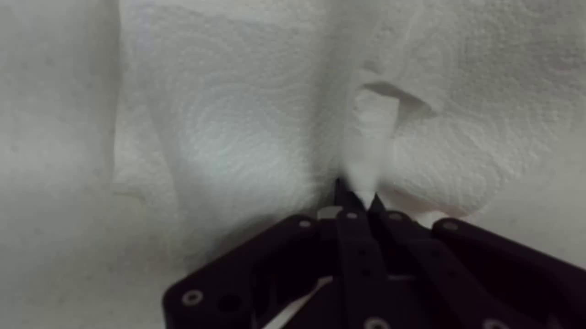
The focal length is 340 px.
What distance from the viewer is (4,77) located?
5.05 inches

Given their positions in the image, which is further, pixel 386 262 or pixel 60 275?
pixel 60 275

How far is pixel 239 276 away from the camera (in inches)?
3.66

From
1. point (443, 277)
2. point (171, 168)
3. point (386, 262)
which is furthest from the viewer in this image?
point (171, 168)

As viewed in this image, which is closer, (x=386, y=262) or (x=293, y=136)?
(x=386, y=262)

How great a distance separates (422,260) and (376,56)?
0.258 ft

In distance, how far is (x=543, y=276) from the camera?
96mm

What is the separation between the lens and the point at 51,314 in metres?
0.17

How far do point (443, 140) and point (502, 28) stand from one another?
47mm

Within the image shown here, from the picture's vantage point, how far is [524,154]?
14.5 centimetres

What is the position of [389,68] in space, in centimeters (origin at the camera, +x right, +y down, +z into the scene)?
(3.7, -3.9, 13.2)

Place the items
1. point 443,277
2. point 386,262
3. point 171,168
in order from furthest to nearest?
point 171,168
point 386,262
point 443,277

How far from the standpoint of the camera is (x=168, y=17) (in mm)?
123

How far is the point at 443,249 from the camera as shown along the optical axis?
0.329ft

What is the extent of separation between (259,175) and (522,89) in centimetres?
11.3

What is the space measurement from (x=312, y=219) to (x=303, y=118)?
4.4cm

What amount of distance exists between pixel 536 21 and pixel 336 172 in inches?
3.72

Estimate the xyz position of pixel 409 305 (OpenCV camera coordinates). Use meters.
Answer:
(0.029, 0.036, 0.086)

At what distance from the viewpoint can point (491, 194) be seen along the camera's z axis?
5.91 inches

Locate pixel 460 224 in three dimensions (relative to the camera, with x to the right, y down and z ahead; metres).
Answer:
(0.060, 0.021, 0.121)

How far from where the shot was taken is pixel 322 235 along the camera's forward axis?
0.402 ft

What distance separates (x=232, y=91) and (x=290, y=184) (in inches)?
1.89

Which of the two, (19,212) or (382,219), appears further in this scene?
(19,212)
